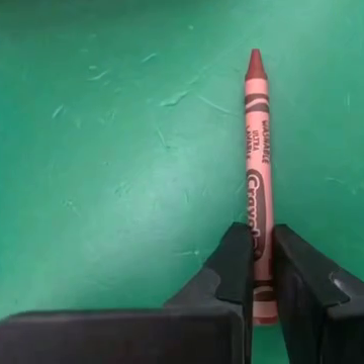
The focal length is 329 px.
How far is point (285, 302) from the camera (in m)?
0.083
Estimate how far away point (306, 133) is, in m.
0.102
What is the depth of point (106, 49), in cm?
10.5
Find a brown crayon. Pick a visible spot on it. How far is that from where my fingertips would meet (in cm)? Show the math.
Where the fingertips would meet: at (262, 241), depth: about 11.0 cm
Brown crayon: at (256, 152), depth: about 9.8 cm
Forward = object depth - fingertip depth = 9.8 - 11.0 = -1.2 cm
Right of the fingertips: about -0.3 cm
Down from the fingertips: about -2.9 cm
Distance = sqrt(forward^2 + right^2 + down^2) = sqrt((-1.2)^2 + (-0.3)^2 + (-2.9)^2) = 3.2 cm
